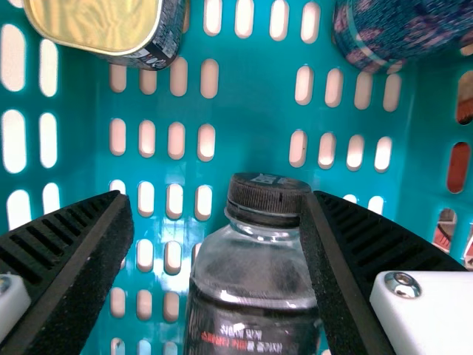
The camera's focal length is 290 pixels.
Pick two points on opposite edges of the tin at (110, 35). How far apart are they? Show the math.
Real size ≈ 6.2 cm
Opposite edges: (41, 35), (180, 35)
Apparent size = 180 - 41 = 139 px
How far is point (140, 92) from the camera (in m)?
0.168
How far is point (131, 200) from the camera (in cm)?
17.8
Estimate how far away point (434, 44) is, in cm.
11.0
